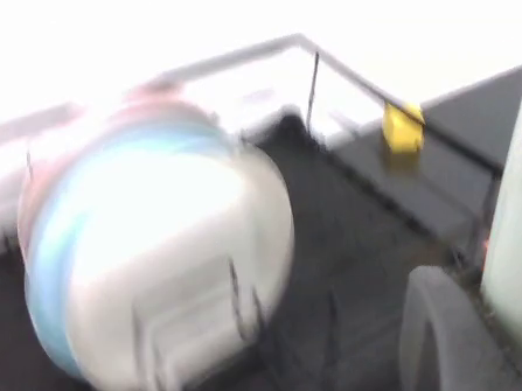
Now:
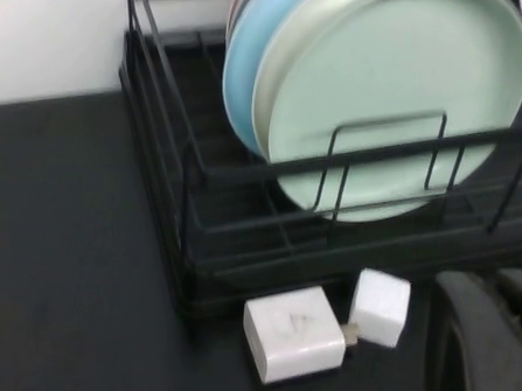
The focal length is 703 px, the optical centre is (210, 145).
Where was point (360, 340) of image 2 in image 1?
out of view
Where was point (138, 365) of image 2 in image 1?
out of view
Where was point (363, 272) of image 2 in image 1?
out of view
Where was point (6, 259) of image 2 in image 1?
out of view
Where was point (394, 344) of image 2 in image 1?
out of view
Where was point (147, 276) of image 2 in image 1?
out of view
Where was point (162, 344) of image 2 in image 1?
out of view
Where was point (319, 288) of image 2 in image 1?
out of view
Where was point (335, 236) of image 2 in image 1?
out of view
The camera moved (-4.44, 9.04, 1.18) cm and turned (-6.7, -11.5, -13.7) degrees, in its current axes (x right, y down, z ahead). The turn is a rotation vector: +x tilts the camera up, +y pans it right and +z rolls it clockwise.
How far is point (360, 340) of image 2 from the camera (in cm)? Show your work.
Match in image 1: out of view, so can't triangulate
Depth by eye ~ 48.7 cm
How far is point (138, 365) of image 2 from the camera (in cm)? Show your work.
Match in image 1: out of view, so can't triangulate
Depth by eye ~ 47.1 cm
